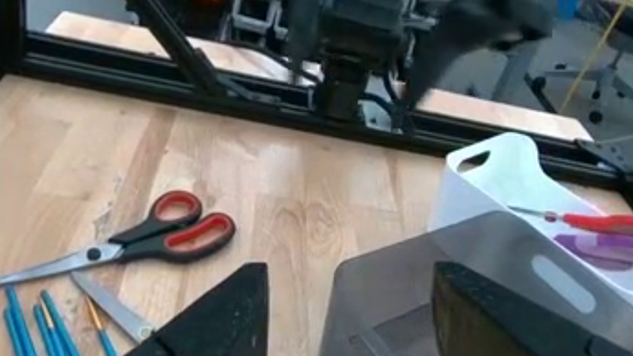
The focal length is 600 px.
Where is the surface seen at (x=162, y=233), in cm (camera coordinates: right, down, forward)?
(-12.4, 4.5, 47.2)

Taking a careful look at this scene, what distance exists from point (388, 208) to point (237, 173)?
0.152 m

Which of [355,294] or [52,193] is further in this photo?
[52,193]

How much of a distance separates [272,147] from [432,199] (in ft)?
0.575

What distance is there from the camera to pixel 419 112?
2.422ft

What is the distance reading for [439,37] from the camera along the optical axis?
1.133ft

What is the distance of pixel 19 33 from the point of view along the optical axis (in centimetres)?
59.7

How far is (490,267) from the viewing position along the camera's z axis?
0.499 meters

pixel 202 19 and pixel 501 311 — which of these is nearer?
pixel 501 311

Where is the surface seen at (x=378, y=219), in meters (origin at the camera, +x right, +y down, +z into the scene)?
(0.059, 0.040, 0.571)

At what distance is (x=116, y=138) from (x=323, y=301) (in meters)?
0.266

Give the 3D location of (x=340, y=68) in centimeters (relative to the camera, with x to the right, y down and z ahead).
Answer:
(2.5, -11.7, 63.9)

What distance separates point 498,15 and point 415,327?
0.248 meters

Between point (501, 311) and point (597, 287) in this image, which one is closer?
point (501, 311)

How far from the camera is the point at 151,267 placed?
450mm

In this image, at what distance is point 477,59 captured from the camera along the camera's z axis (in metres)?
3.306

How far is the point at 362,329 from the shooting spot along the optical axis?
37.1cm

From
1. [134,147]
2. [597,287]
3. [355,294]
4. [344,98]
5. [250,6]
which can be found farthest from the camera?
[250,6]

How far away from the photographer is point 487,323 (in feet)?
0.269

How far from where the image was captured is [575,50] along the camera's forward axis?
3.785 m

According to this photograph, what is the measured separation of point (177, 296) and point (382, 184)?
0.881ft

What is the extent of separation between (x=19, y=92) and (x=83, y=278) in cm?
27.4

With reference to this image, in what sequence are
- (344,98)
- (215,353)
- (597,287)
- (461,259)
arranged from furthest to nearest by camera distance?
(344,98), (461,259), (597,287), (215,353)
